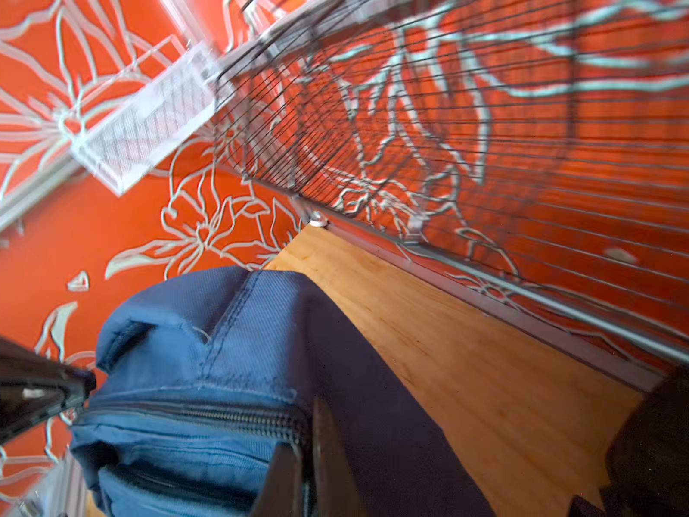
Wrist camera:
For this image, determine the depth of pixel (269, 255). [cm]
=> 80.4 cm
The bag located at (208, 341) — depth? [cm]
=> 10.6 cm
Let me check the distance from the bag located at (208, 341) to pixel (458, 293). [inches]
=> 17.8 in
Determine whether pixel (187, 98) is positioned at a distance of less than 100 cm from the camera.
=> yep
